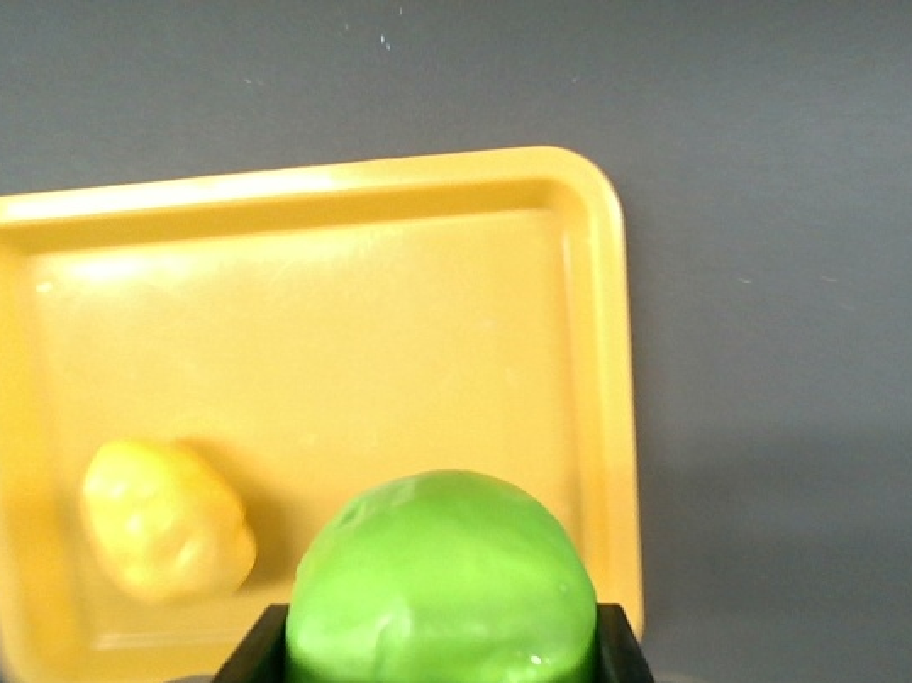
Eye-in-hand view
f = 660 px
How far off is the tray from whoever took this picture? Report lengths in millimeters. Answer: 329
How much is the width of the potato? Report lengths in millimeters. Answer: 70
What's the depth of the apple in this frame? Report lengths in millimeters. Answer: 120
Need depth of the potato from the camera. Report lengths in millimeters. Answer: 285
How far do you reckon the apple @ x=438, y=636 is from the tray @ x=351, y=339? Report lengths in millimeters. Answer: 229
